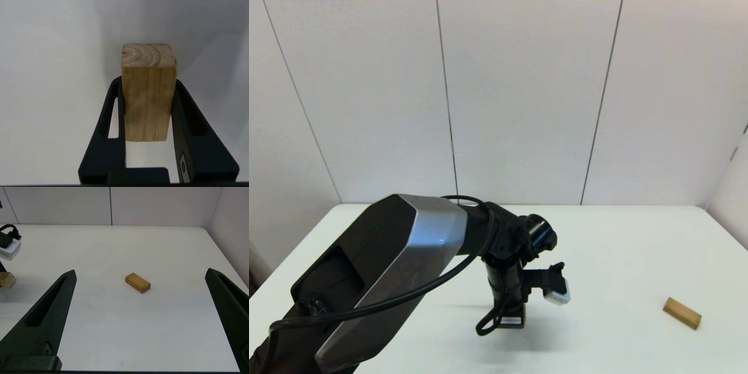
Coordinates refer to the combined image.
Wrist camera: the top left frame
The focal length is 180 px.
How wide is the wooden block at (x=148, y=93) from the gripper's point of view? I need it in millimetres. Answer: 29
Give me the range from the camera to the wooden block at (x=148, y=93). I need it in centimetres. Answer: 10.1
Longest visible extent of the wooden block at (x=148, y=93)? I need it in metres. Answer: 0.065
